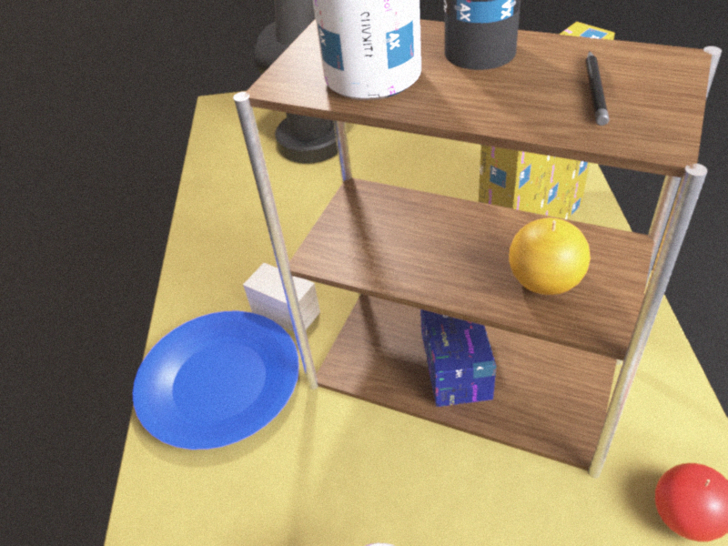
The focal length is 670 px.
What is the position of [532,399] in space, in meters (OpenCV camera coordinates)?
(0.201, 0.150, 0.794)

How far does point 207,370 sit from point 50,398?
1.069 m

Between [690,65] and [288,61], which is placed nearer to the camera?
[690,65]

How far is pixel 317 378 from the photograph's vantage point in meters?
0.837

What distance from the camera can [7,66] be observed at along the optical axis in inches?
120.01

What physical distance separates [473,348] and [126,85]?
252.0 centimetres

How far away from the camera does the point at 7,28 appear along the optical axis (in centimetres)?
333.8

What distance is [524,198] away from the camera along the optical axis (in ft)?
2.830

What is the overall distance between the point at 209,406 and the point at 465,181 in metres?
0.550

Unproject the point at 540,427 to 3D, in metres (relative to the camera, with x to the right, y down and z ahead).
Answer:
(0.203, 0.178, 0.767)

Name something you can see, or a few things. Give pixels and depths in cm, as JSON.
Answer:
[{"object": "box", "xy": [458, 359], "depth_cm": 75.8}, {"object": "pen", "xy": [596, 90], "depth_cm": 49.2}]

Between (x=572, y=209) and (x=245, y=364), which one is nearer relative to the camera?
(x=245, y=364)

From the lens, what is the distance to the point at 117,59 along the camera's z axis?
300.2 centimetres

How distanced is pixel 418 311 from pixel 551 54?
0.431 m

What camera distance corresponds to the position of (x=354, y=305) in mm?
933

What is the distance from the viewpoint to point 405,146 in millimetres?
1181

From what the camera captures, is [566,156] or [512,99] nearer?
[566,156]

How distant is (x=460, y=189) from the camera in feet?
3.565
